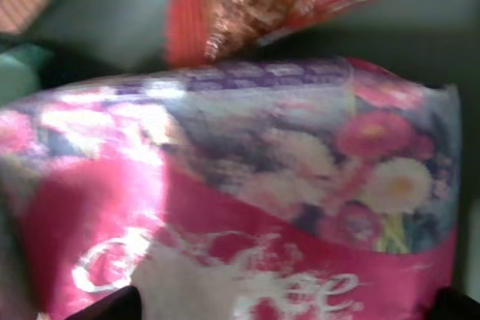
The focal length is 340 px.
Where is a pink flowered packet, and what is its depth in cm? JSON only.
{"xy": [241, 207], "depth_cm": 8.8}
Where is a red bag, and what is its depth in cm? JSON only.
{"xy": [251, 21], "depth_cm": 9.9}
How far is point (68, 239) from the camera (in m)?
0.093
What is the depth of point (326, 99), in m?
0.081
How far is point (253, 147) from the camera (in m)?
0.081
